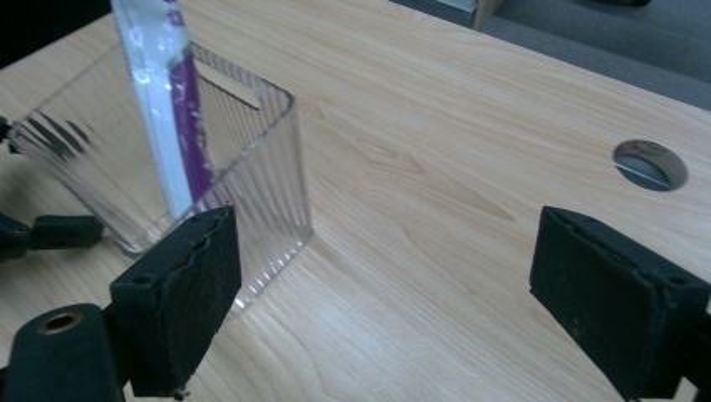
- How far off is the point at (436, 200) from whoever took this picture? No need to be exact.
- Looks like 26 cm.
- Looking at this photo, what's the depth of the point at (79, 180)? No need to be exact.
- 20 cm from the camera.
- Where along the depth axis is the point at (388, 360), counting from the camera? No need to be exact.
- Looks like 20 cm.
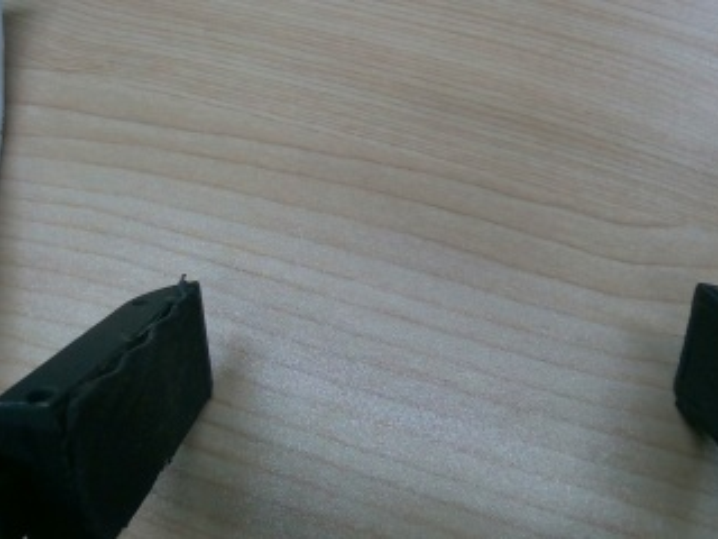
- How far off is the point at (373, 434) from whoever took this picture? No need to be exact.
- Looks like 9 cm.
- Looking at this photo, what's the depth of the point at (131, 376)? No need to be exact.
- 7 cm from the camera.
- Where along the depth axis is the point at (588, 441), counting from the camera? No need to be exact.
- Looks like 9 cm.
